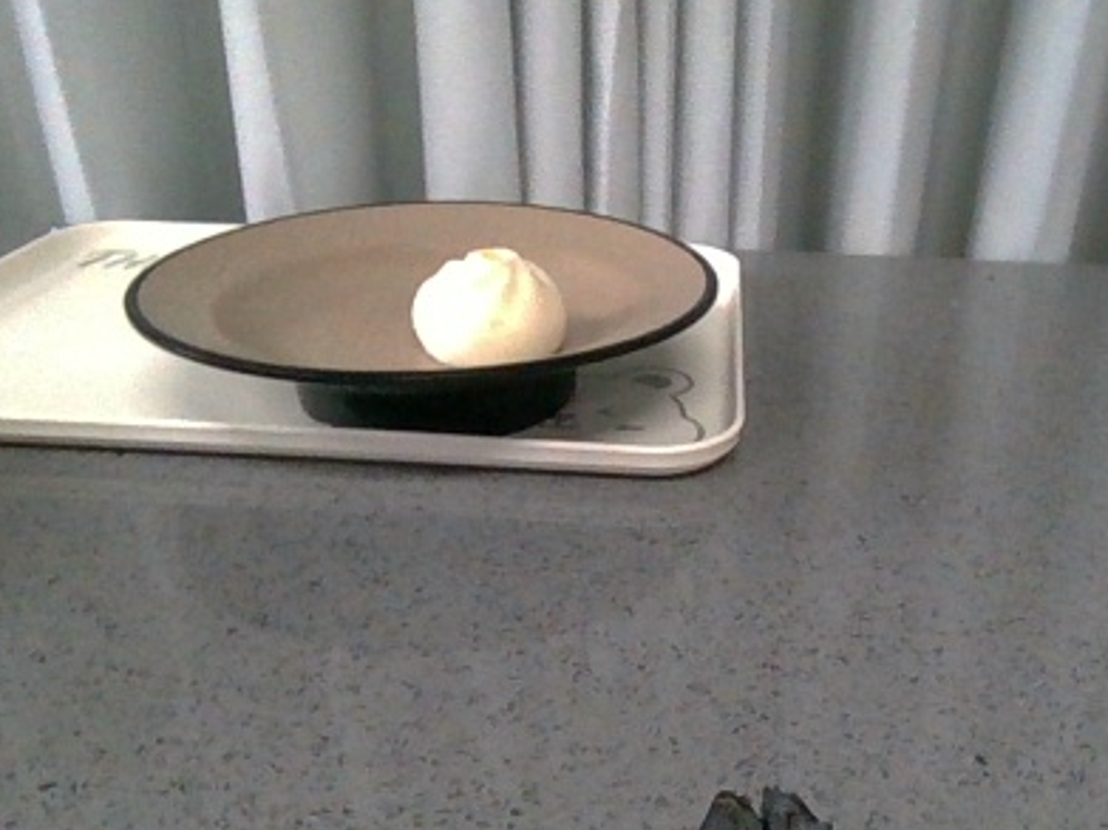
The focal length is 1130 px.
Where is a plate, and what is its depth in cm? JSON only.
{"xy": [301, 298], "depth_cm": 47.7}
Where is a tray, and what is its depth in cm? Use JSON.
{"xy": [18, 355], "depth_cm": 50.5}
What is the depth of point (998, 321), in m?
0.58
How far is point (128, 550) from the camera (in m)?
0.36
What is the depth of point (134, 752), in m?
0.28
